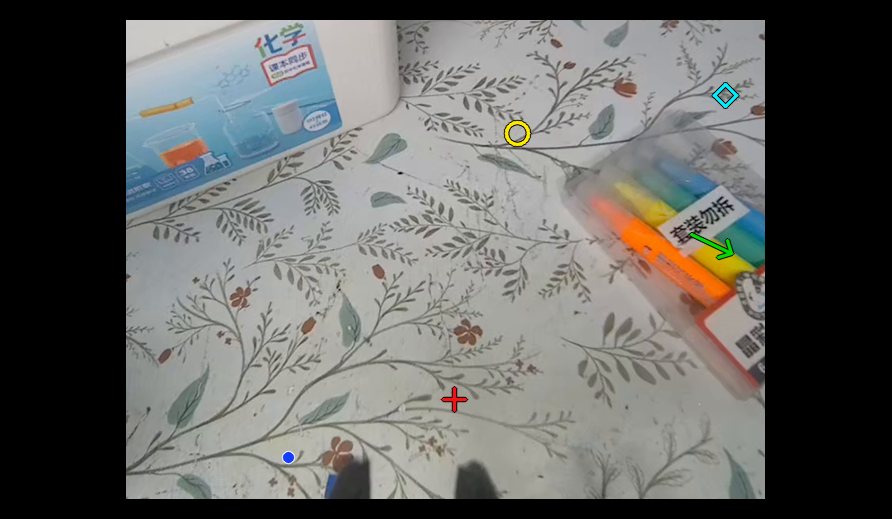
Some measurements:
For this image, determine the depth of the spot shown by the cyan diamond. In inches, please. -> 14.5in
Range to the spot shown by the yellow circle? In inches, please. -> 14.3in
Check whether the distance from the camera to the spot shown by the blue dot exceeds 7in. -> Yes
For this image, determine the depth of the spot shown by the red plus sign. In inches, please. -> 11.5in
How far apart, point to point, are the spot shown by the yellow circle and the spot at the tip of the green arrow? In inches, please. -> 5.7in
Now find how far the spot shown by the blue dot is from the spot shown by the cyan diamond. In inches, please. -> 13.8in
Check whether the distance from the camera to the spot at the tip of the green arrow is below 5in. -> No
